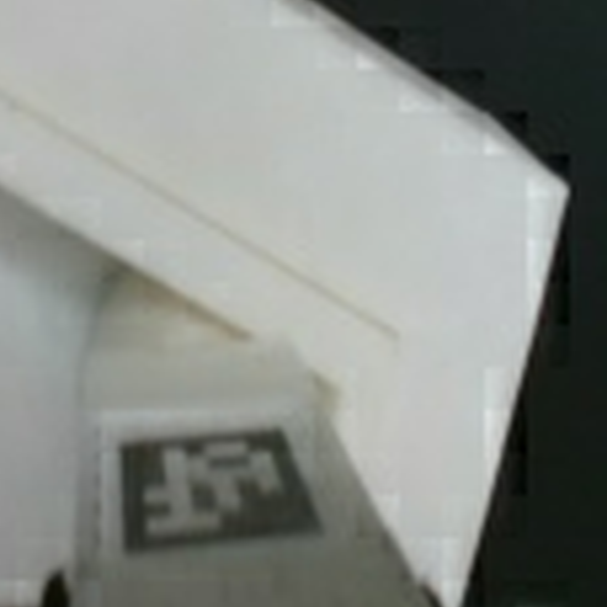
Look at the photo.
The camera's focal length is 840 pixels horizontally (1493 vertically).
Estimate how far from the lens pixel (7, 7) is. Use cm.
11.2 cm.
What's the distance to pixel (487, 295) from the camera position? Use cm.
13.6 cm.
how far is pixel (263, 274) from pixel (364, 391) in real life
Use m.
0.020 m.
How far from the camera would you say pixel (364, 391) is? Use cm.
13.5 cm.
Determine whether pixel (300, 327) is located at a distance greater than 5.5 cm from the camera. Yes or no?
Yes.
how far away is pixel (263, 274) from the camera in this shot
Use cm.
12.7 cm.
